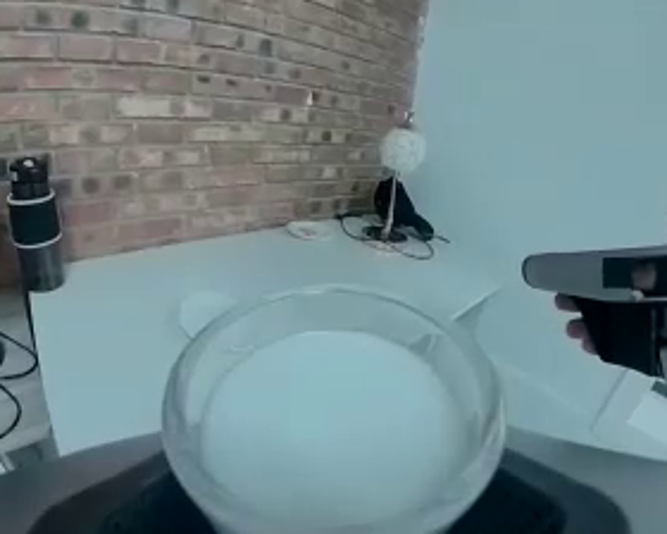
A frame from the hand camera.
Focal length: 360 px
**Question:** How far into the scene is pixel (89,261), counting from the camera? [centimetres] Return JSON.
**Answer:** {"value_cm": 72.9}

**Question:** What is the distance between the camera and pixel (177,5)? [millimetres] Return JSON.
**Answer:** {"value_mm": 639}

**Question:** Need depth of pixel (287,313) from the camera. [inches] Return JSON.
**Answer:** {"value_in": 3.3}

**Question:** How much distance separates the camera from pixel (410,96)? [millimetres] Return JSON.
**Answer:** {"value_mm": 1311}

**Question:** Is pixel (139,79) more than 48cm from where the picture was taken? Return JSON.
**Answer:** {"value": true}

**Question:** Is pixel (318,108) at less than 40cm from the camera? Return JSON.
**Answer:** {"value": false}

